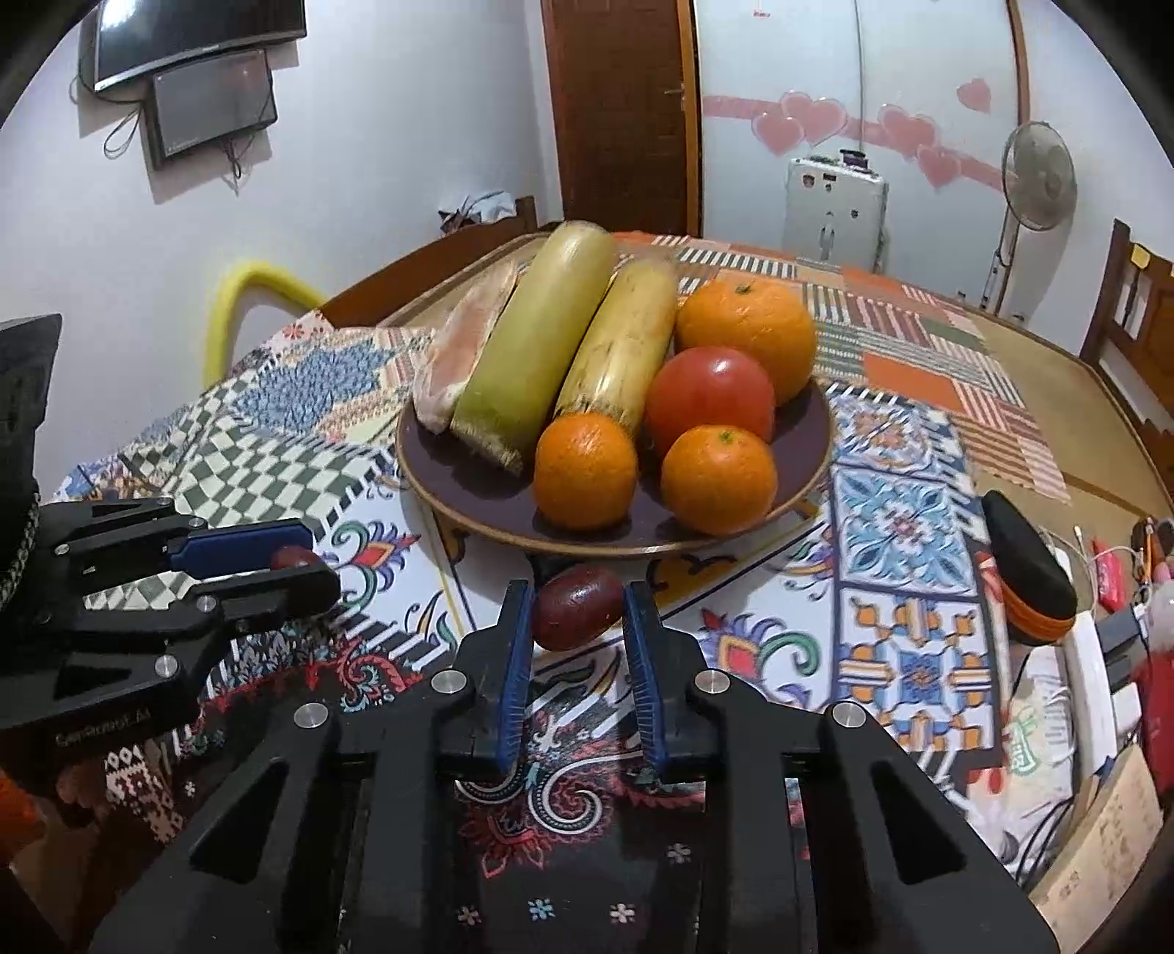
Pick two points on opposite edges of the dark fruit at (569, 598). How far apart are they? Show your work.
Physical size ~ 1.9 cm
Edge pixels: (555, 577), (595, 637)
Size in pixels = sqrt((595 - 555)**2 + (637 - 577)**2) = 72 px
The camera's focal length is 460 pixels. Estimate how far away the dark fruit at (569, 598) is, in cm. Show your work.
Depth = focal length * physical size / size in pixels = 460 * 1.9 / 72 = 12.1 cm
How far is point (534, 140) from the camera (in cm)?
211.4
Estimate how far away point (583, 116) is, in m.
1.991
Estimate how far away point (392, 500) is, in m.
0.192
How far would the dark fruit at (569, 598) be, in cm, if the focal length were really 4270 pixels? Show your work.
Depth = focal length * physical size / size in pixels = 4270 * 1.9 / 72 = 112.7 cm
